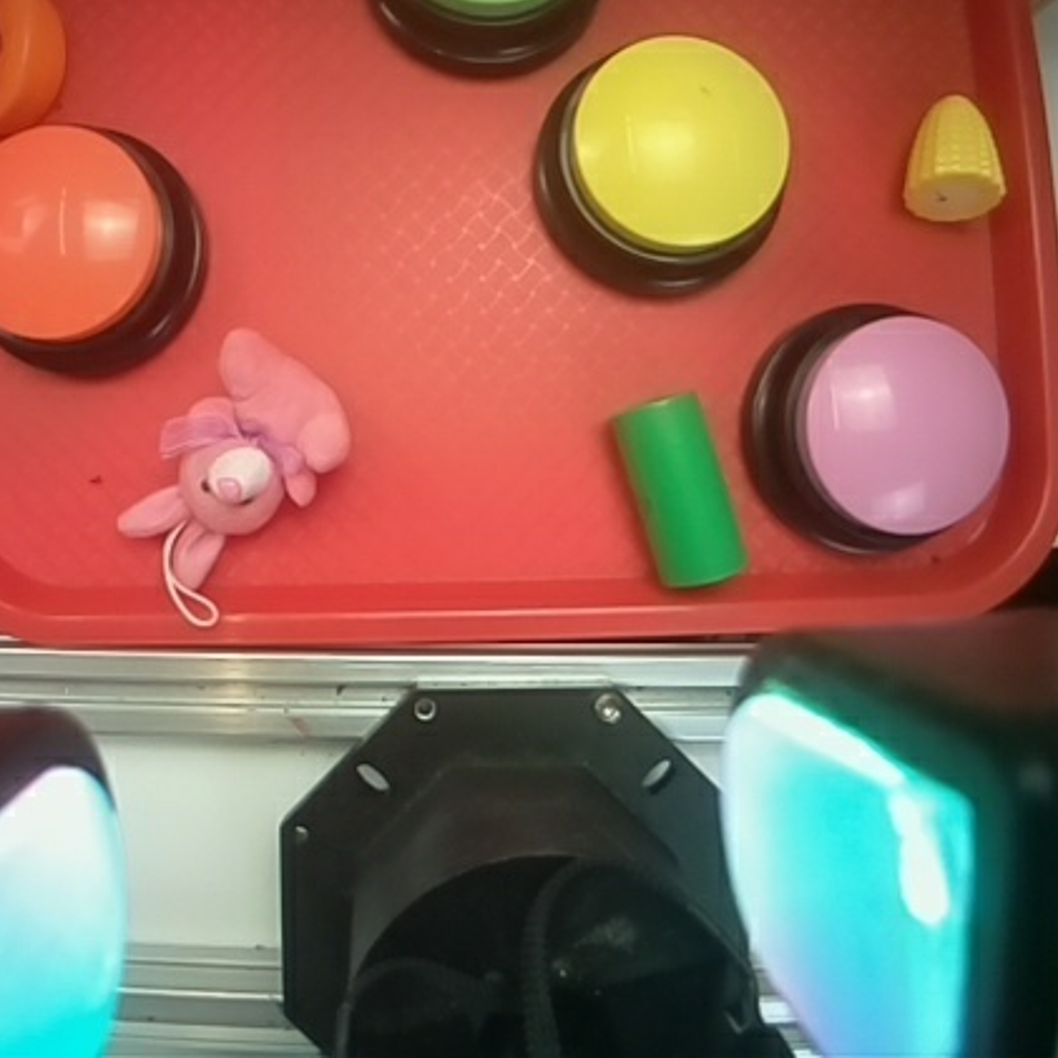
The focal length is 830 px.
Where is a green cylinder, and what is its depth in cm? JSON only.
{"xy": [679, 493], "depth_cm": 27.8}
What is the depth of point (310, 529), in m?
0.297
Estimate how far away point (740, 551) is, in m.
0.280
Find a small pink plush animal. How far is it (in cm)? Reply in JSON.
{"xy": [237, 463], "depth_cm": 26.3}
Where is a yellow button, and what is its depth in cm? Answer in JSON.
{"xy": [674, 149], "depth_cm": 27.0}
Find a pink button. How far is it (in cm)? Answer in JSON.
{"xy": [898, 425], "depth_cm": 27.0}
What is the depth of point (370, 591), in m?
0.295
